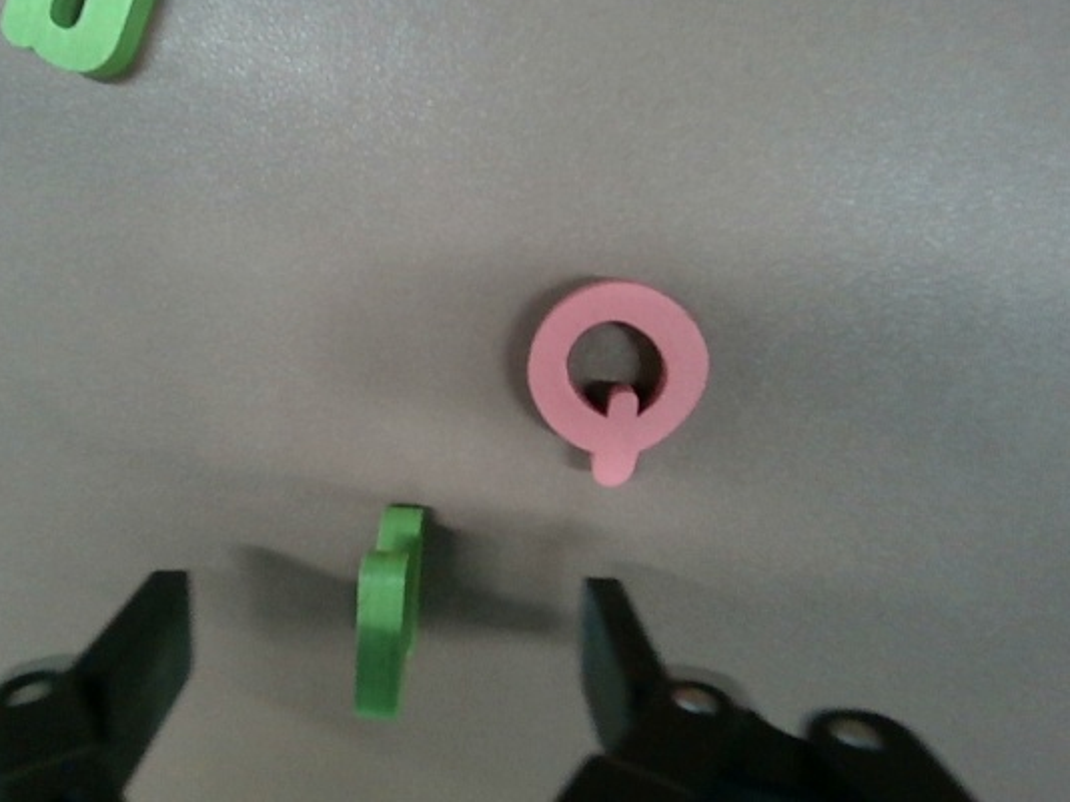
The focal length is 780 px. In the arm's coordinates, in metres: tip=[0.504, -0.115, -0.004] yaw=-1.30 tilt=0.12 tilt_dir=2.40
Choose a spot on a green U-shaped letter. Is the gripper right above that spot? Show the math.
Green U-shaped letter: pixel (97, 39)
Where the gripper would land: (386, 623)
Error right in the image ≈ -0.050 m
Error up in the image ≈ 0.120 m
Image right, in the arm's axes = (cos(yaw), sin(yaw)) = (cos(-1.30), sin(-1.30)) = (0.267, -0.964)
Image up, in the arm's axes = (-sin(yaw), cos(yaw)) = (0.964, 0.267)
Move = error right × image right + error up × image up = -0.050 × (0.267, -0.964) + 0.120 × (0.964, 0.267) = (0.102, 0.080) m
Target = tip + move = (0.504, -0.115) + (0.102, 0.080) = (0.606, -0.035) m
Length of the move = √(0.102² + 0.080²) = 0.130 m
Lined up (within 0.02 m)? 0.130 ≥ 0.02, so no
